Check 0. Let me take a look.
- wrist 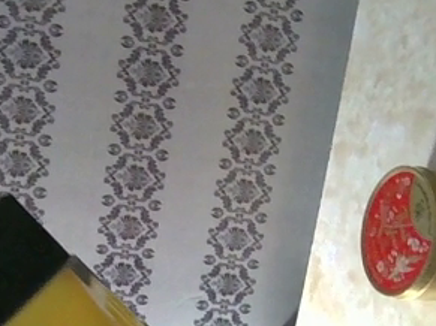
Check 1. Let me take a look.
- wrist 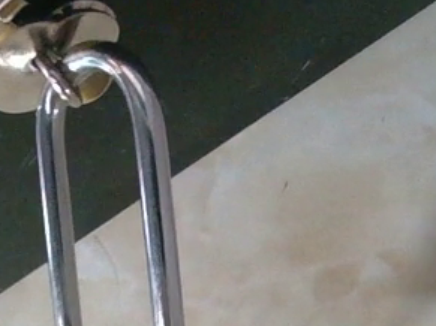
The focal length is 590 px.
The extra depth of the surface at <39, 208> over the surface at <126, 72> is 0.051 meters.
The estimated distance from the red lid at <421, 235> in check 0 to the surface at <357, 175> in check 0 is 0.190 meters.
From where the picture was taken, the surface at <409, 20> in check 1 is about 0.130 meters away.
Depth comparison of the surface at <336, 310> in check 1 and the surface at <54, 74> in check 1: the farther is the surface at <336, 310> in check 1.
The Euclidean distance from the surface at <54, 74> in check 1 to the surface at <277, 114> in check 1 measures 0.064 meters.
